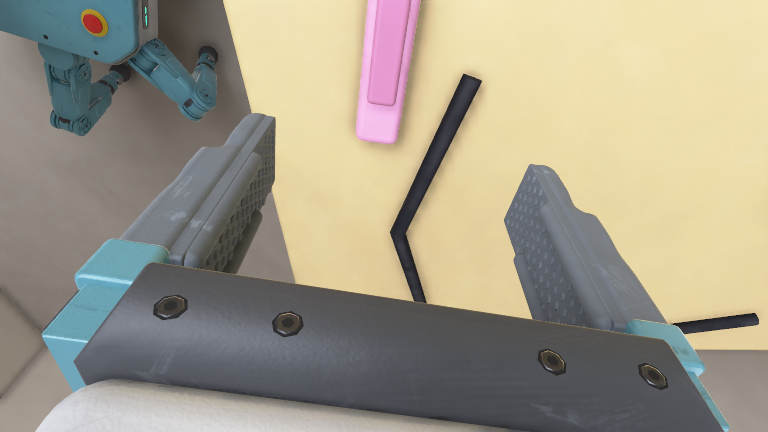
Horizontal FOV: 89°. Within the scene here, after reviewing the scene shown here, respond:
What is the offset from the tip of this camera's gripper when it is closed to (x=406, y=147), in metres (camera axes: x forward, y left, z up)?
(0.181, -0.014, 0.041)

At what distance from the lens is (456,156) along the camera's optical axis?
1.105 feet

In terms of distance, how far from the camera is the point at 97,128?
1.162 m

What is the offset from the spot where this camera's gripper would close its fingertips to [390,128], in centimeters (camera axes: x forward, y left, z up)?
(15.6, 0.0, 5.2)

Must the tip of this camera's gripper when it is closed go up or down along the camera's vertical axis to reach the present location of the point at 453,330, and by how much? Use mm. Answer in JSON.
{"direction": "down", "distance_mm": 36}

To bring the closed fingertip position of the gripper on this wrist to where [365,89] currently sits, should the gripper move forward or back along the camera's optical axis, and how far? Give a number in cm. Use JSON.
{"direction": "forward", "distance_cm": 13.9}

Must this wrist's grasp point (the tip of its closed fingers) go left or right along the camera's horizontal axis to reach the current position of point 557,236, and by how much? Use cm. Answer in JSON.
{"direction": "right", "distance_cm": 4.5}

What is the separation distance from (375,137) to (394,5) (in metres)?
0.096

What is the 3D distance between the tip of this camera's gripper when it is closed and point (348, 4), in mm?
177

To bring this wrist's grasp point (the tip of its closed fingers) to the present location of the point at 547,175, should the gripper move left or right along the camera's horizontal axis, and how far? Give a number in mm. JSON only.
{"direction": "right", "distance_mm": 53}

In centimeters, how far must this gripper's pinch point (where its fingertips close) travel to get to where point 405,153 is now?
18.8

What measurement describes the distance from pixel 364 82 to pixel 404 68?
0.031 metres

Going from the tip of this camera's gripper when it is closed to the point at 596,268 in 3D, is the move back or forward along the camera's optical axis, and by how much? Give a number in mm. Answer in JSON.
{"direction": "back", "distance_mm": 49}

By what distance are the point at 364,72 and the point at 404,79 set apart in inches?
1.17

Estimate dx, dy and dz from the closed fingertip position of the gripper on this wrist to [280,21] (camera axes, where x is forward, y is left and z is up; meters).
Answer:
(0.126, 0.079, 0.121)

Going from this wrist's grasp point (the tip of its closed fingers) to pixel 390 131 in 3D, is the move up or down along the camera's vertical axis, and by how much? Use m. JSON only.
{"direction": "up", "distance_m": 0.050}

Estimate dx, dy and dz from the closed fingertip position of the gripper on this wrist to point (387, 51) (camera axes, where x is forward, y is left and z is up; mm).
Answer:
(117, 3, 96)

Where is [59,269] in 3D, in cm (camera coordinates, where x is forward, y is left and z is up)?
(153.4, 127.4, -21.0)

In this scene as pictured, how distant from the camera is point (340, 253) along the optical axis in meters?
0.410

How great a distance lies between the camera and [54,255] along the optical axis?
1489 millimetres
